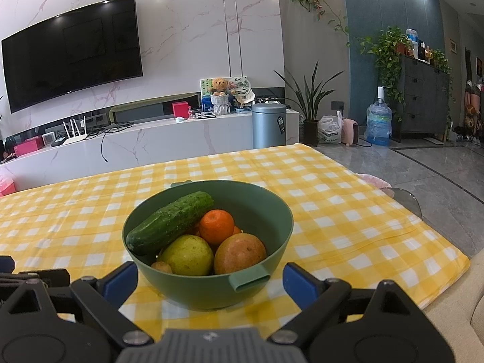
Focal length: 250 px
First claim: the TV console is nearer the camera than the cucumber. Second claim: the cucumber is nearer the camera than the TV console. Which is false, the second claim or the first claim?
the first claim

Trimming the picture strip by strip from its bottom, does the TV console survive longer than the reddish mango?
yes

To put the TV console dead centre, is aiming the camera a bit more to the right the correct fix?
no

If the TV console and the reddish mango were swept rightward together in the camera's view, which of the reddish mango or the TV console would be at the back, liable to be bumped from behind?
the TV console

Considering only the TV console and the reddish mango, is the TV console in the foreground or the background?
the background

Is the cucumber's pixel x-coordinate greater than half the image width?
no

